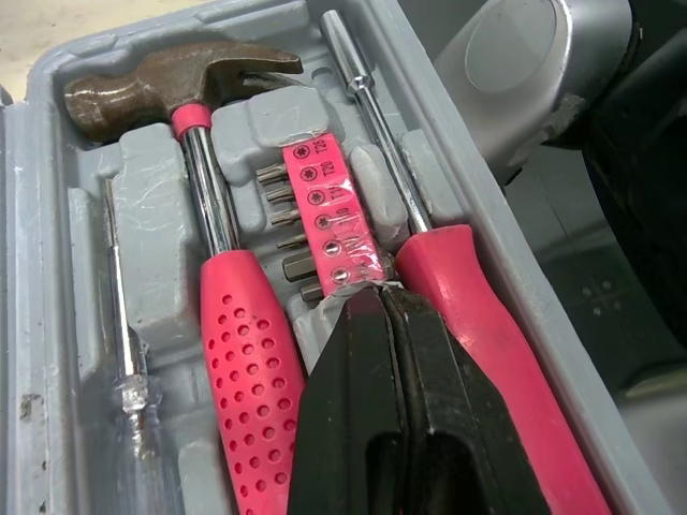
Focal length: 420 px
Need to know if point (258, 417) is further from the camera than the pink bit strip at (319, 204).
Nope.
Is the camera more than 0.5 m away from point (546, 130)?
Nope.
Looking at this photo, is the pink-handled screwdriver at (473, 332) or the pink-handled hammer at (219, 230) farther from where the picture was taken?
The pink-handled hammer, by depth.
How far is the grey tool case at (27, 321) from me, looking through this camera?
Depth: 0.099 m.
